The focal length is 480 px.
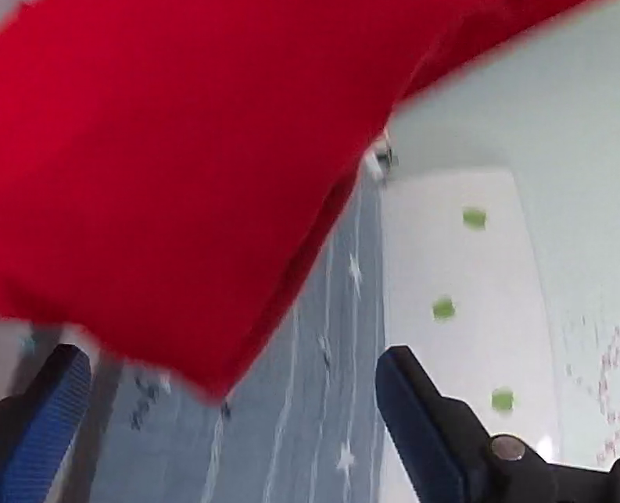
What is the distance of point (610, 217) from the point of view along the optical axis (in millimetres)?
1488

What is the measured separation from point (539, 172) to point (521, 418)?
93.8 centimetres

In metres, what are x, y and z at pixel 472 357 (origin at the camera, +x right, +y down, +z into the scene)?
(0.510, 0.329, 1.412)

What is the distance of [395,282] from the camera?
162.3 centimetres

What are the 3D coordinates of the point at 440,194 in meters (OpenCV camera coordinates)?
(0.490, -0.203, 1.745)

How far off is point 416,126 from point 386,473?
148.1 cm

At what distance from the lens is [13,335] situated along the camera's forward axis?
0.403m

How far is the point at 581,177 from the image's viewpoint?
5.301 feet

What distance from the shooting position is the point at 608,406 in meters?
1.189

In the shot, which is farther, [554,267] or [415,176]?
[415,176]

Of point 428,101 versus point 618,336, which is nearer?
point 618,336

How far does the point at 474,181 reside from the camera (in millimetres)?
1734

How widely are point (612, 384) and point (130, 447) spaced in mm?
1353

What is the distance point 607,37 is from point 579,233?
1133mm

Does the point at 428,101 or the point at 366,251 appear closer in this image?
the point at 366,251

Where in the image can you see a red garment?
(185, 100)

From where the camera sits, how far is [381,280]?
159.0 centimetres

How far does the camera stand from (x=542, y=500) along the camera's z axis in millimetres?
65
